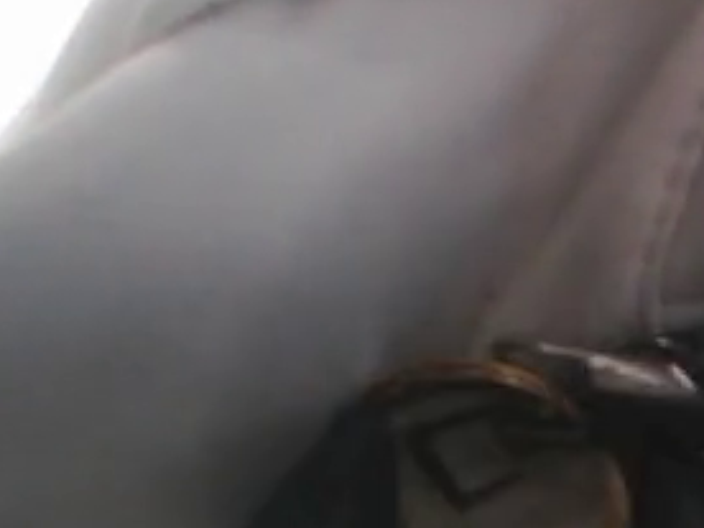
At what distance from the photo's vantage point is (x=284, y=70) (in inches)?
4.36

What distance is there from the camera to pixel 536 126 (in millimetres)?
121

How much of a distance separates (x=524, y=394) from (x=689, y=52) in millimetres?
38

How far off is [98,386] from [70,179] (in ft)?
0.062

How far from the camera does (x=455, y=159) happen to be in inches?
4.64

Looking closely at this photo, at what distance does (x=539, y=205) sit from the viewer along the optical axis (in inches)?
4.89

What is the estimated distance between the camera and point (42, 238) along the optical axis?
0.355 feet

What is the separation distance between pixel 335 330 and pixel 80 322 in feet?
0.074

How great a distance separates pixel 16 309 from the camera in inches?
4.32

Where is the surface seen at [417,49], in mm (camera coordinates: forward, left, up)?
(114, -6, 20)

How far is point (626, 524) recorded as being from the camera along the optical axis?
0.117 m

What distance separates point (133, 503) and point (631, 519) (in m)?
0.046

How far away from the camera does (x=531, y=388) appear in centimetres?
11.7

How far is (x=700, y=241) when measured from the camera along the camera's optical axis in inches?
4.76

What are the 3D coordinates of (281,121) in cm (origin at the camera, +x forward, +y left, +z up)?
(11.1, 0.6, 1.2)

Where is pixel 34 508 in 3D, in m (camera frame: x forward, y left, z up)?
(0.120, 0.028, -0.022)
